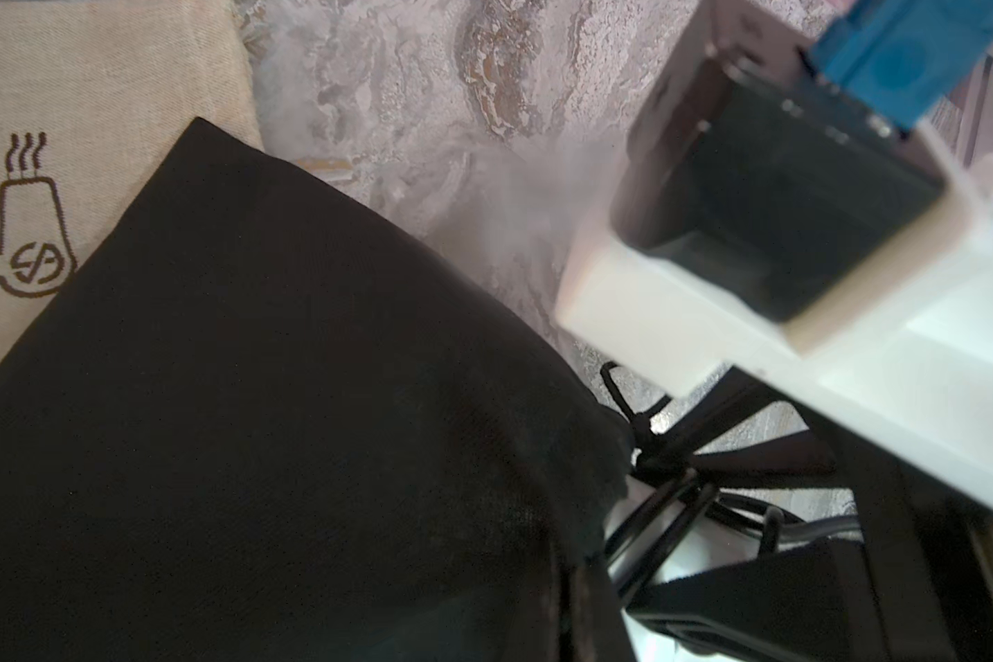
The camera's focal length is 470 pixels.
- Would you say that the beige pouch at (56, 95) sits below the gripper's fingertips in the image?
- no
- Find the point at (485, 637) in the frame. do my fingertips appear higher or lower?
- higher
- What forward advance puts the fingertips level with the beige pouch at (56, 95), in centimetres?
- 17.1 centimetres
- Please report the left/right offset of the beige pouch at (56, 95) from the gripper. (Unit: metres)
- 0.240 metres left
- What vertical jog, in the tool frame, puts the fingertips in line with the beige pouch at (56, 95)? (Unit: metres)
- 0.063 metres up
